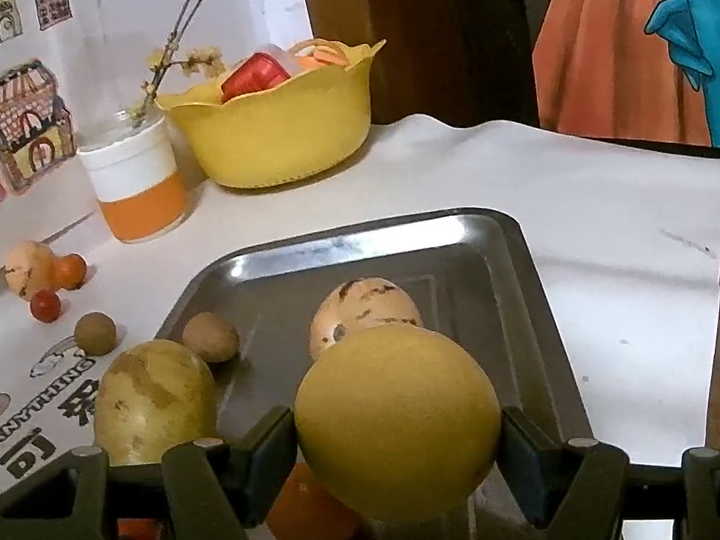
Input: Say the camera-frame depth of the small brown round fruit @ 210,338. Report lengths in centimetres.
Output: Approximately 27.2 cm.
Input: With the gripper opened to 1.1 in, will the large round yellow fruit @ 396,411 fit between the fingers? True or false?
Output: False.
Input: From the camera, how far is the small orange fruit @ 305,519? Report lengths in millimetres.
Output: Approximately 165 mm.
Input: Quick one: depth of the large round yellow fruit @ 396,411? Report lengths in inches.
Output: Approximately 4.7 in.
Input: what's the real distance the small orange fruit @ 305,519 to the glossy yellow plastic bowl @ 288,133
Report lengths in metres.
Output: Approximately 0.349 m.
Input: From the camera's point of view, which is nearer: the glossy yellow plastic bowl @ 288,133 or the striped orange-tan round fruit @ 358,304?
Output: The striped orange-tan round fruit.
